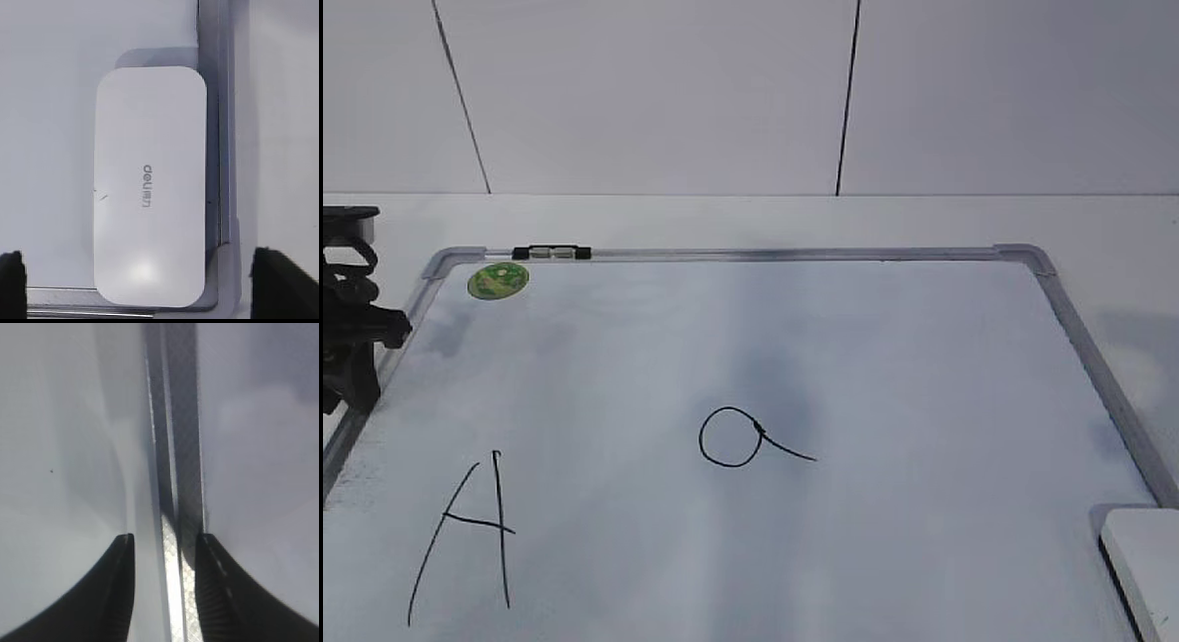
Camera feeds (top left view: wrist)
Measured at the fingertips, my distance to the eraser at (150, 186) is 14.1 centimeters.
